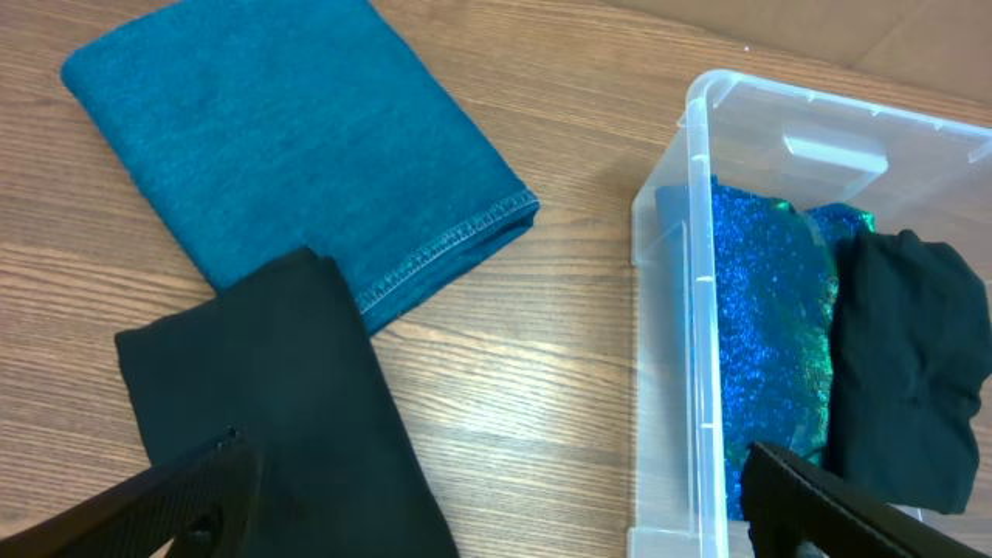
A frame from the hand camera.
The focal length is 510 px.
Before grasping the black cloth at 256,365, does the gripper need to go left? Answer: Yes.
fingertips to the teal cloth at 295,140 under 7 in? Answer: No.
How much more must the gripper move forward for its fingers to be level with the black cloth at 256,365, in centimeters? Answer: 16.1 cm.
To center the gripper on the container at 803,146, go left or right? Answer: Right.
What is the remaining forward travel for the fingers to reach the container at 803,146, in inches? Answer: 12.5 in.
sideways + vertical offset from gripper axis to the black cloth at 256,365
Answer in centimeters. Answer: Left by 13.6 cm, down by 9.5 cm.
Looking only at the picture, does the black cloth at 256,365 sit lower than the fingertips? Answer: No.
